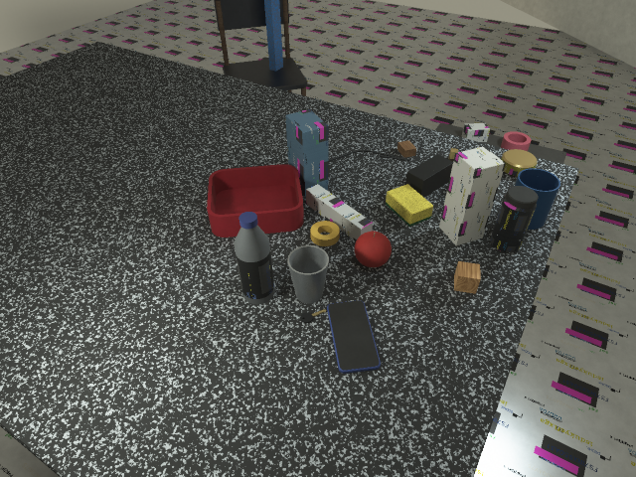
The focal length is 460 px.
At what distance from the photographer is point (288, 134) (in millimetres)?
1087

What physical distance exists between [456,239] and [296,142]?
0.415m

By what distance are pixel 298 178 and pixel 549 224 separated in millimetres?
574

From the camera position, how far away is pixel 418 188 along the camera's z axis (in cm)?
109.2

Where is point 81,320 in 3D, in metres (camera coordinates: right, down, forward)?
(-0.433, 0.150, 0.851)

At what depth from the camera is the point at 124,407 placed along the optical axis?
0.724m

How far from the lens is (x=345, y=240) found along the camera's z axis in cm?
100.4

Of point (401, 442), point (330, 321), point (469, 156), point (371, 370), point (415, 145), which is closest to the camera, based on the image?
point (401, 442)

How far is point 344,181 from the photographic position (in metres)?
1.169

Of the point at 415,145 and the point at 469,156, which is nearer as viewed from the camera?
the point at 469,156

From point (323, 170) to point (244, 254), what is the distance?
386mm

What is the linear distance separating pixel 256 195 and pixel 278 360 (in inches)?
18.39

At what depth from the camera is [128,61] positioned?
1.765 m

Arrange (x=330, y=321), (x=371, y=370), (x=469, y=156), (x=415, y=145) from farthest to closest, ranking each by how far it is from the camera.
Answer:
(x=415, y=145), (x=469, y=156), (x=330, y=321), (x=371, y=370)

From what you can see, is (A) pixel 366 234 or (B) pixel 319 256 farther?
(A) pixel 366 234

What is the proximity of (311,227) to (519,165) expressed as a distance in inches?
21.88

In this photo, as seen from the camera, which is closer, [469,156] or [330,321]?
[330,321]

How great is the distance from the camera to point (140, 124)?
139.6cm

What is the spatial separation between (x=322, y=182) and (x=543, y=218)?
0.499 meters

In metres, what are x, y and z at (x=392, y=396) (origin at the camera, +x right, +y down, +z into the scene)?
(0.117, 0.249, 0.734)

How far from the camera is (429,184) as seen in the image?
1099 mm

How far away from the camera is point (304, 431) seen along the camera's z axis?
2.273 ft

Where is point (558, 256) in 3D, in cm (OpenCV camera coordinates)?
(115.1, 8.8, 221.6)
